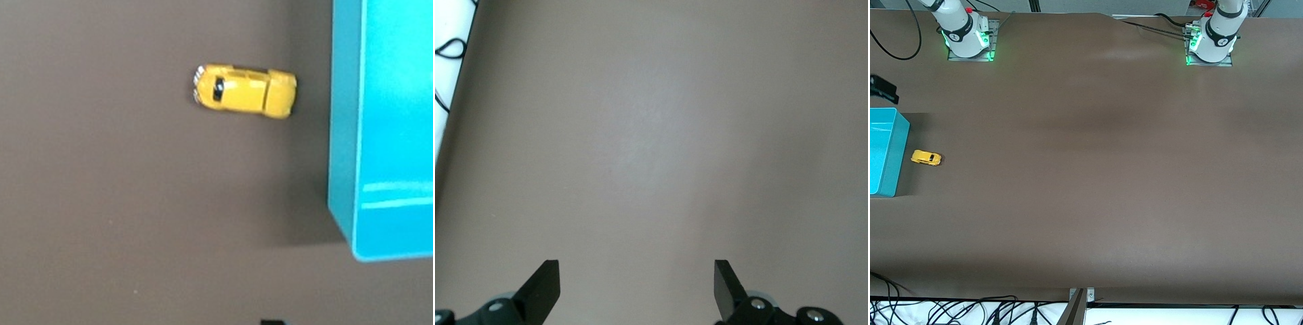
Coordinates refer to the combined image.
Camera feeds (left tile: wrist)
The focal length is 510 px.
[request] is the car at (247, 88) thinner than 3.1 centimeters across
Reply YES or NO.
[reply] NO
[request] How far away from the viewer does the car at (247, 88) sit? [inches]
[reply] 20.9 inches
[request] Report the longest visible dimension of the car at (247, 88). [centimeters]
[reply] 10.7 centimeters
